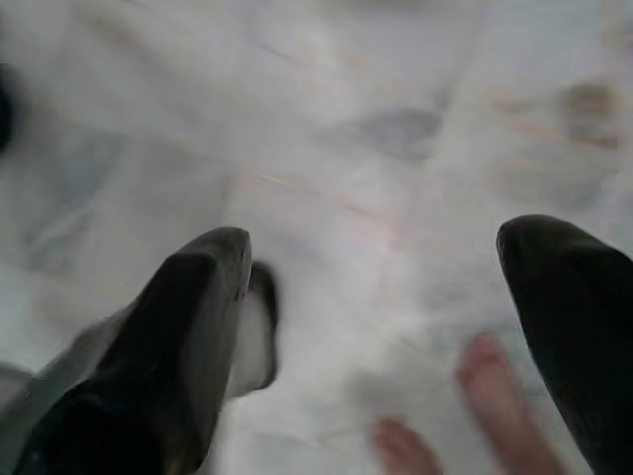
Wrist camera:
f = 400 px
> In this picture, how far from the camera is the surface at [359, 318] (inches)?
about 24 inches
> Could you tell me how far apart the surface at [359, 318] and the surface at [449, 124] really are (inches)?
about 13 inches
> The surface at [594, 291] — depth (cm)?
about 6 centimetres
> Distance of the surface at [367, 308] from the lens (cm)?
about 62 centimetres
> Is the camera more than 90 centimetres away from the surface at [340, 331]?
nope
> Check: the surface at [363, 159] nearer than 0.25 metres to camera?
nope
